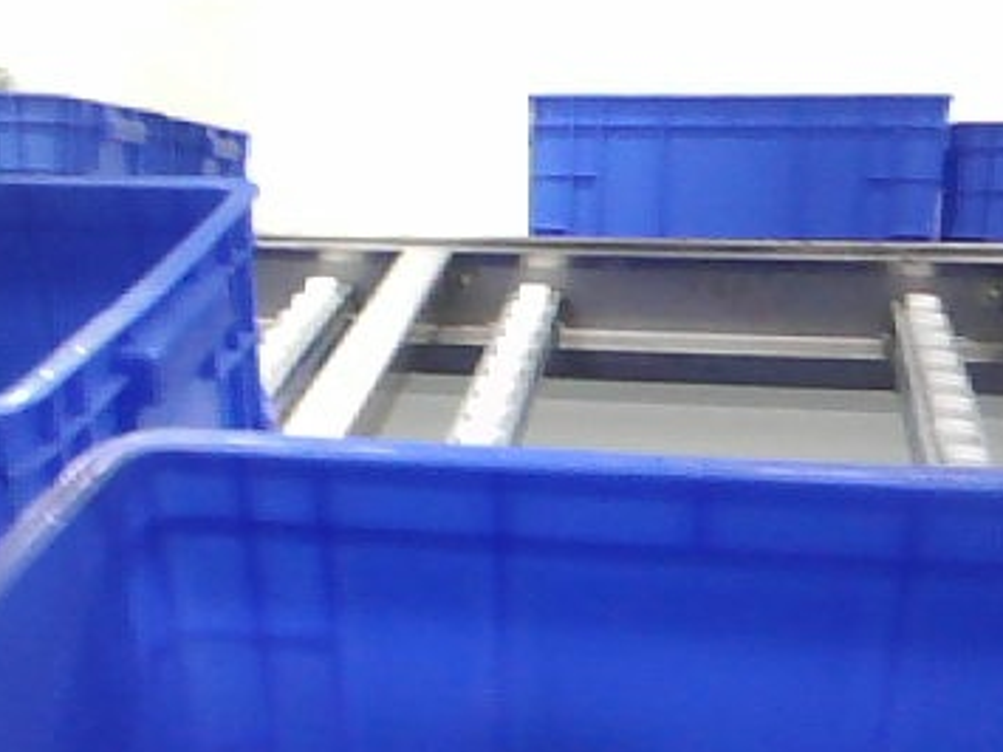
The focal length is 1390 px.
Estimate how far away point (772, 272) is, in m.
1.122
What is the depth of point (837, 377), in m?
1.109
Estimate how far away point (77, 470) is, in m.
0.480
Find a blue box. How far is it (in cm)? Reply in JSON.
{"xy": [625, 165], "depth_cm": 148.9}
